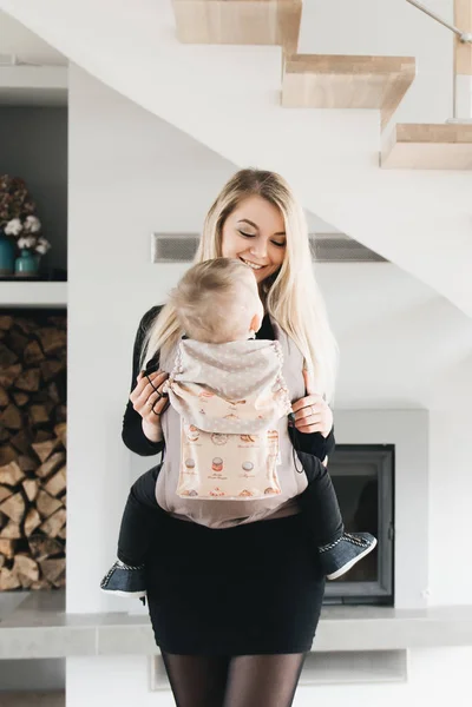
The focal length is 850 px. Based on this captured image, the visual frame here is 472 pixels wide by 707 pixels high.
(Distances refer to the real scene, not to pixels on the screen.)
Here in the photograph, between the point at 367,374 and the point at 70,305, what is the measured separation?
1.10 m

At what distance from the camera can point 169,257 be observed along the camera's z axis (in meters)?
3.05

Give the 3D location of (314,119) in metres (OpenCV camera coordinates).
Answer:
(0.18, -0.54, 1.96)

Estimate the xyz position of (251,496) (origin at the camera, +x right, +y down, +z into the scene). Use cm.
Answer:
(3, 23, 135)

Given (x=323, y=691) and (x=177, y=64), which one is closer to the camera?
(x=177, y=64)

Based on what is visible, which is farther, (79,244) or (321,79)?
(79,244)

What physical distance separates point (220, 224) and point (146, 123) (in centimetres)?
156

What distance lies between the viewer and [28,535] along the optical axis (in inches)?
133

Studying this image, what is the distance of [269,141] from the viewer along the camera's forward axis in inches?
77.5

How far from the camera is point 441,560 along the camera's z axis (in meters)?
3.08

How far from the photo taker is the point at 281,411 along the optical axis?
1367mm

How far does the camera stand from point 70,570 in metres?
3.04

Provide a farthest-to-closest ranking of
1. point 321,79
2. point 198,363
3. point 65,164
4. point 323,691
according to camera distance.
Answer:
1. point 65,164
2. point 323,691
3. point 321,79
4. point 198,363

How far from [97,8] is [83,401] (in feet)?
4.79

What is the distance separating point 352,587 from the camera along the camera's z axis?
10.1ft

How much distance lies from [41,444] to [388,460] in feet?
4.48

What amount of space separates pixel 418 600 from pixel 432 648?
178mm

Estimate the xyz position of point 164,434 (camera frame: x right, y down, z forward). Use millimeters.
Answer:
(-123, 139, 1460)

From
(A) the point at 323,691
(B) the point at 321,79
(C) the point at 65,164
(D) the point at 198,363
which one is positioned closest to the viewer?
(D) the point at 198,363

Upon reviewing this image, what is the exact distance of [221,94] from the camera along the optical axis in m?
1.95

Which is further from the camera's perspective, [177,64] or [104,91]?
[104,91]

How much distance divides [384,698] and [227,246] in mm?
2073

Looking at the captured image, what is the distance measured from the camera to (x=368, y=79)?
183 cm
